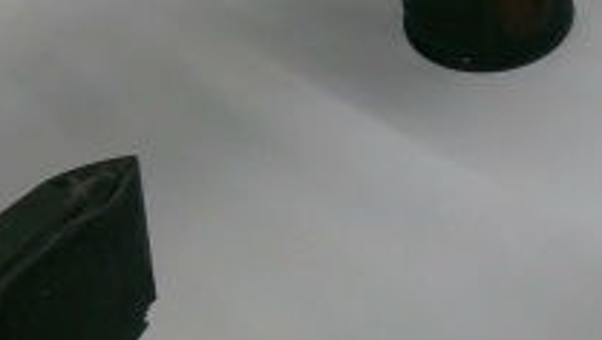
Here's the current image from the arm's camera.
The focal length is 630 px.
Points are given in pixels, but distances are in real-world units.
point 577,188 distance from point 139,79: 0.22 m
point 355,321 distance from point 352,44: 0.15 m
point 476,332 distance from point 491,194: 0.06 m
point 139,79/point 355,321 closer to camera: point 355,321
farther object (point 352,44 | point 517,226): point 352,44
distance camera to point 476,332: 0.20 m
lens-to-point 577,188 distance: 0.22 m
